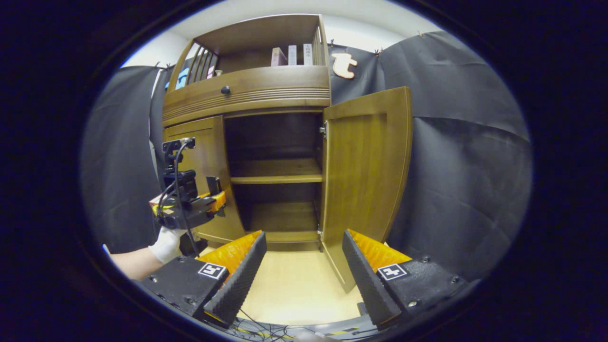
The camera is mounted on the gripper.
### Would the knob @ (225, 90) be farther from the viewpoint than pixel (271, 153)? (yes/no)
no

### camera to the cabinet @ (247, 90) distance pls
13.0 inches

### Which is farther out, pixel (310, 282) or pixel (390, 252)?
pixel (310, 282)

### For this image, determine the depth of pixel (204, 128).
13.8 inches

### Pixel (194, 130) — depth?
13.7 inches

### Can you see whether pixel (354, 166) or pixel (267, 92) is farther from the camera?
pixel (267, 92)

